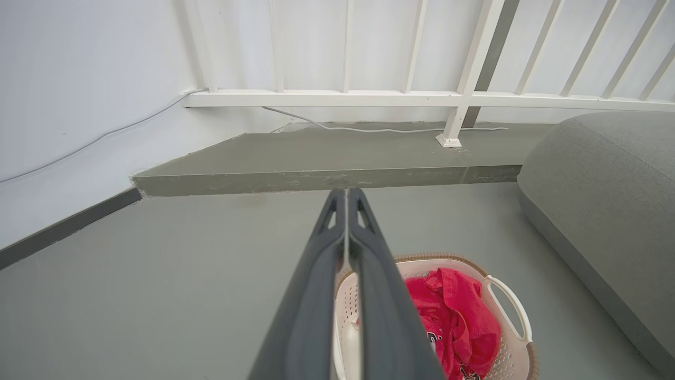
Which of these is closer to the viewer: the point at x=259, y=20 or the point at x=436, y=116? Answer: The point at x=259, y=20.
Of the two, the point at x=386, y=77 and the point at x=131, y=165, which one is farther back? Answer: The point at x=386, y=77.
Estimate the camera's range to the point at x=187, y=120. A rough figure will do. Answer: 76 cm.
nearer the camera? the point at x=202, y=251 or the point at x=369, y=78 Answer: The point at x=202, y=251.
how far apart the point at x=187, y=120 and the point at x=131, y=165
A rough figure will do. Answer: 20 cm.
